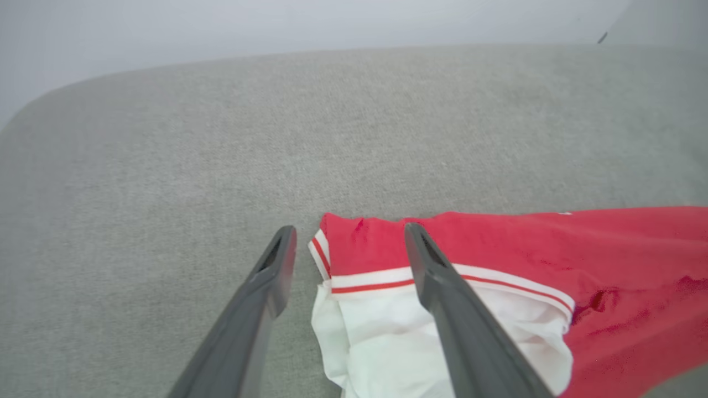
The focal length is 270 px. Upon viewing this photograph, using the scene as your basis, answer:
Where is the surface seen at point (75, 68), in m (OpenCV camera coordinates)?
(-0.407, -0.179, 0.371)

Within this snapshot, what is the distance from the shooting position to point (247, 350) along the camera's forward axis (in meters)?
0.061

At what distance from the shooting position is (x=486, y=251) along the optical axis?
196 mm

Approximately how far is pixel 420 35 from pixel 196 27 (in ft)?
1.181

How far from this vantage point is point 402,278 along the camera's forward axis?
185 mm

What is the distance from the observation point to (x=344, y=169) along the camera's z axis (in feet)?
0.783

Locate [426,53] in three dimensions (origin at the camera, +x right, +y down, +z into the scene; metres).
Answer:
(0.090, -0.169, 0.332)

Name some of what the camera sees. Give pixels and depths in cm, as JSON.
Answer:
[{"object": "pale wall", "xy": [221, 27], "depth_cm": 38.6}]

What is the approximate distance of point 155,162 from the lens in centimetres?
23.4

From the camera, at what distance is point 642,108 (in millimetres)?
319

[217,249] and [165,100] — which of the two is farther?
[165,100]

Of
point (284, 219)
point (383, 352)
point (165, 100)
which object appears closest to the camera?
point (383, 352)

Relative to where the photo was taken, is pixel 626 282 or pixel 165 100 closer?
pixel 626 282

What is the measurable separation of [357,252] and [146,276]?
0.500 feet

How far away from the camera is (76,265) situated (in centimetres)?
18.9

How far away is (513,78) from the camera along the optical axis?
1.059 feet

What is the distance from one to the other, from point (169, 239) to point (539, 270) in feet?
0.906

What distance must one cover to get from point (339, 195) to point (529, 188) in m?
0.171
